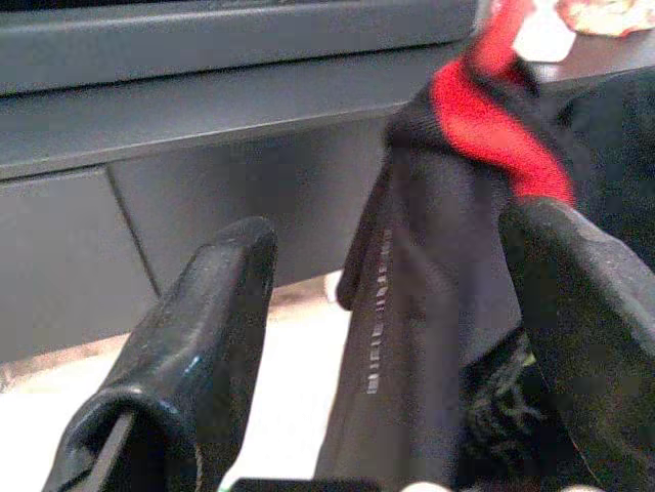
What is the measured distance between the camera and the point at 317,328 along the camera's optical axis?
94.2 centimetres

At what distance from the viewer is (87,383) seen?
836 mm

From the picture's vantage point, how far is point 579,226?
0.252 ft

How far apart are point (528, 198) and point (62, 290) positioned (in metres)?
0.642

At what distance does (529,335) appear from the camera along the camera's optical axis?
86mm

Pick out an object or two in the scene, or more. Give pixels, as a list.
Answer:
- garment (430, 308)
- red hanger (491, 122)

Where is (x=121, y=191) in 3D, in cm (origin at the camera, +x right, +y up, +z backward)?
(-25.1, 5.9, -50.1)

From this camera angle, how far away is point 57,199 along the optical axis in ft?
1.559

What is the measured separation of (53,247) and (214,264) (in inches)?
21.96

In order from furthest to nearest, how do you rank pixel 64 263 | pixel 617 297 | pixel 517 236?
pixel 64 263
pixel 517 236
pixel 617 297

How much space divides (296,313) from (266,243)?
35.48 inches

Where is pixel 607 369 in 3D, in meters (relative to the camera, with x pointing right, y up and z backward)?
(0.043, -0.020, -0.063)

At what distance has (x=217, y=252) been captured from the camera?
0.073m

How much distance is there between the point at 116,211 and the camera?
518 millimetres

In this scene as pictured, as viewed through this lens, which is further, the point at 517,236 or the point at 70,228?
the point at 70,228

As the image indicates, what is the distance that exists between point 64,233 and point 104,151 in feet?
0.423

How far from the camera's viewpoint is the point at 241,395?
6.7 centimetres

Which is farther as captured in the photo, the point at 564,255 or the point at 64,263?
the point at 64,263
